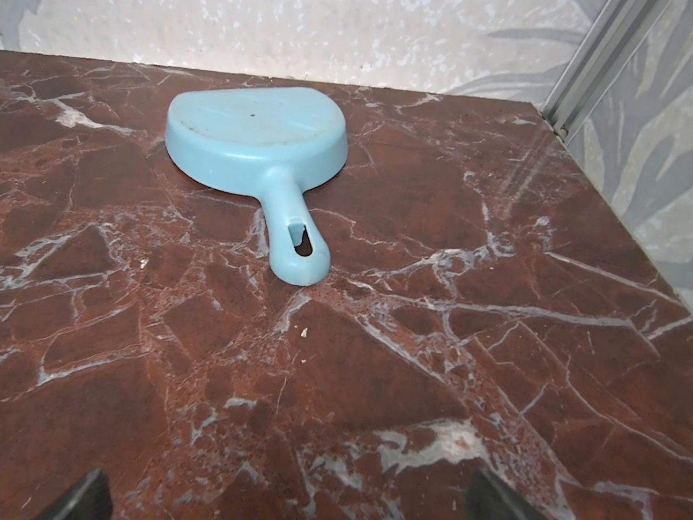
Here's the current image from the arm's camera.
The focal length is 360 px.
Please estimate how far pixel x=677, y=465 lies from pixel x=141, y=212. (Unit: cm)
About 31.6 cm.
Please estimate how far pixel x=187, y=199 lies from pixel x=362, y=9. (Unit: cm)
About 26.6 cm.
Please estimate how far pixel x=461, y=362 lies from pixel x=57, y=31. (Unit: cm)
About 46.7 cm.
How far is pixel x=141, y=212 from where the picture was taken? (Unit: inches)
About 8.7 in.
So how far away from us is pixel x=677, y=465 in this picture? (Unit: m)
About 0.197 m.
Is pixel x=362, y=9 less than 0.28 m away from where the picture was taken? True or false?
False.
